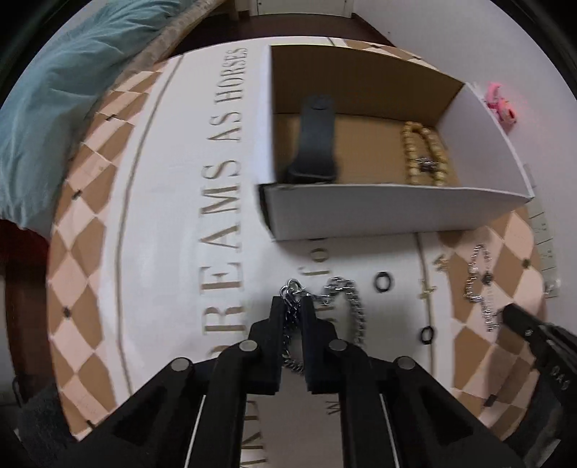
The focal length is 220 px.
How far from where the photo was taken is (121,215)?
14.1cm

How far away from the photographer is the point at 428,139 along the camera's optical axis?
0.519 ft

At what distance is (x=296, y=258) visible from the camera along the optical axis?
13.6 cm

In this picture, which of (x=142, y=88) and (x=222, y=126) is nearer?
(x=222, y=126)

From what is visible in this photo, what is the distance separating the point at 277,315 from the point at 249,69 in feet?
0.83

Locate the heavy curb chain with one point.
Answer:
(352, 306)

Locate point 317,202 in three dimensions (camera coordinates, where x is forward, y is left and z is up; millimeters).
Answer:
(84, -10, 16)

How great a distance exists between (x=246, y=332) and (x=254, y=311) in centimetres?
1.4

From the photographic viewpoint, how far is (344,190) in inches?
2.92

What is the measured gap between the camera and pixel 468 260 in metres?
0.14

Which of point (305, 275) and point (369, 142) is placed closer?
point (305, 275)

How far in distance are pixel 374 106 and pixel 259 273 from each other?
168 millimetres

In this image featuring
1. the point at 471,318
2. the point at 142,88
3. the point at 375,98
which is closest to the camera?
the point at 471,318

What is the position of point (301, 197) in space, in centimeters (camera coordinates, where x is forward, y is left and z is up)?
(7.8, -0.4, 1.7)

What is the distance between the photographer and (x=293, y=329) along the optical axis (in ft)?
0.41

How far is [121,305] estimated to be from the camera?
12.3 centimetres

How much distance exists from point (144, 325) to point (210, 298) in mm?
55

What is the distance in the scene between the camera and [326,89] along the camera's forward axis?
0.464 ft
